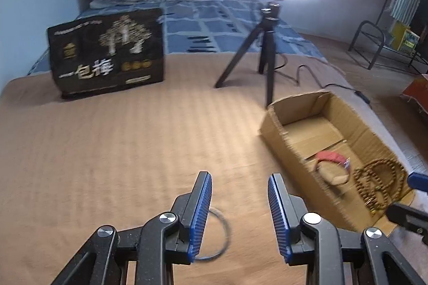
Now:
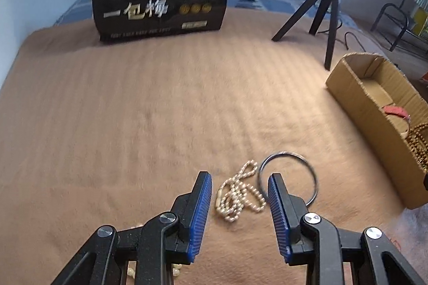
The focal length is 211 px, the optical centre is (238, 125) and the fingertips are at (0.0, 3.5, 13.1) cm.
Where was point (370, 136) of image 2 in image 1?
[301, 185]
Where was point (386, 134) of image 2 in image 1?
[310, 185]
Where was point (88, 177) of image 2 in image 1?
[49, 219]
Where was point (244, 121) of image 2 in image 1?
[166, 177]
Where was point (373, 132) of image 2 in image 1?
[302, 182]
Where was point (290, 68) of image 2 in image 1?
[224, 117]
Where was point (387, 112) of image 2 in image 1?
[319, 159]
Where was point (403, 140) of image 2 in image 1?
[333, 187]
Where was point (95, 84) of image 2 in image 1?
[55, 139]
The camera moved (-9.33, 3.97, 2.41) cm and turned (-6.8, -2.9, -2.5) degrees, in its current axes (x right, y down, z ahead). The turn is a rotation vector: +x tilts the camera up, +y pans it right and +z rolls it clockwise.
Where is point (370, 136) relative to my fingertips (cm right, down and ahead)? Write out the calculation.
In image 1: (301, 185)
Lens distortion: too large to triangulate
Depth by eye ≈ 26.3 cm
Right of the camera ≈ 19.3 cm
Down from the camera ≈ 1.6 cm
From the fingertips = (right, down, depth) − fingertips = (19.3, 1.6, 26.3) − (0.0, 3.5, 13.1) = (19.3, -1.9, 13.2) cm
Would the fingertips close on that exact spot? no
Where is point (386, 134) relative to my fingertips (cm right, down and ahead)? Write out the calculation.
In image 1: (310, 185)
Lens distortion: too large to triangulate
Depth by eye ≈ 23.1 cm
Right of the camera ≈ 19.8 cm
Down from the camera ≈ 1.2 cm
From the fingertips = (right, down, depth) − fingertips = (19.8, 1.2, 23.1) − (0.0, 3.5, 13.1) = (19.8, -2.3, 10.0) cm
Would the fingertips close on that exact spot? no
